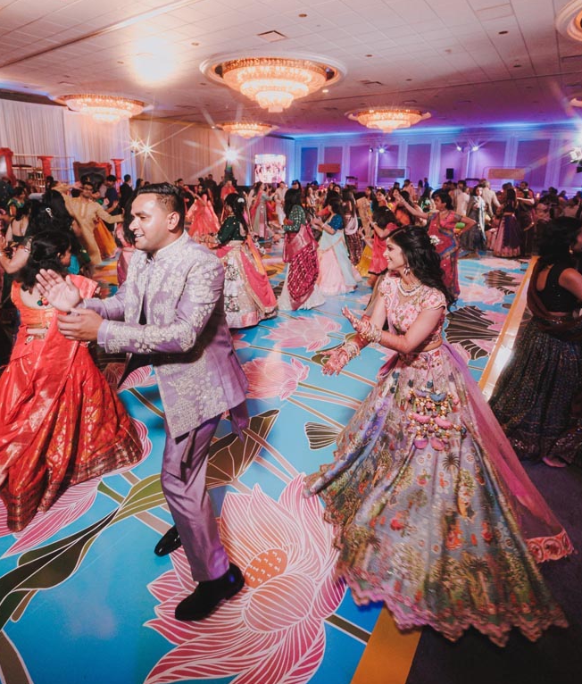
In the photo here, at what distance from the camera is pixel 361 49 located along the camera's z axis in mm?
6693

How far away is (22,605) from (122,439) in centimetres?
96

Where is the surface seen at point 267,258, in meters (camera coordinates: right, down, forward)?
(-0.45, -1.59, 9.00)

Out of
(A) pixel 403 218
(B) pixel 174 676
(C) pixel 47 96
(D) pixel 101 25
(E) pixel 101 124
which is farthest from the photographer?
(E) pixel 101 124

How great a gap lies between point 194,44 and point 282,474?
6384 mm

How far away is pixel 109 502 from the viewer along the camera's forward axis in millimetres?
2280

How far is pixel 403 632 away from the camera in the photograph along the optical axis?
1.64m

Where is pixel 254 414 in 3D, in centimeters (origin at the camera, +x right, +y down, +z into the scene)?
(-24, 48, 315)

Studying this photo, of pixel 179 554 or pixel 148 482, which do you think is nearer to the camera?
pixel 179 554

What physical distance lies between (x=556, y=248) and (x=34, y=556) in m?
2.94

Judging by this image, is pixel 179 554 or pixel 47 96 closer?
pixel 179 554

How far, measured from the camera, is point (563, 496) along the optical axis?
2.39m

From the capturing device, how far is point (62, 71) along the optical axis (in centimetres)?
855

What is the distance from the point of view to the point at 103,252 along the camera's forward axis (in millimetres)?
8977

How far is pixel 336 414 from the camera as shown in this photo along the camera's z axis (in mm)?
3153

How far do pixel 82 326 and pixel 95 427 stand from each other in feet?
4.22

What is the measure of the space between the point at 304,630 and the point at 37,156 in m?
14.2

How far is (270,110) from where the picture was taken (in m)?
7.69

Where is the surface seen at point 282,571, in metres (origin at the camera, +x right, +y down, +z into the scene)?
(-0.03, 0.92, 1.91)

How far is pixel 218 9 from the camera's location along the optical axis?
203 inches

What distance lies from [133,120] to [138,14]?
11.3 meters

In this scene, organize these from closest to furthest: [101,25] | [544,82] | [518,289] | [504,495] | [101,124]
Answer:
[504,495], [101,25], [518,289], [544,82], [101,124]
